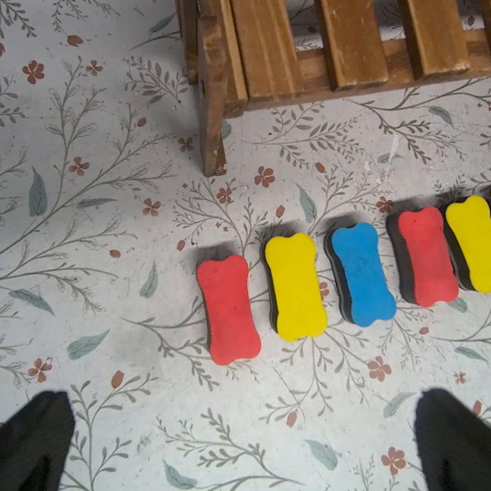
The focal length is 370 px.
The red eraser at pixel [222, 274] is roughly 3cm across.
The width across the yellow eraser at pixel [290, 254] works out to 3cm.
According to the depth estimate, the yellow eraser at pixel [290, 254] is 27cm from the camera.
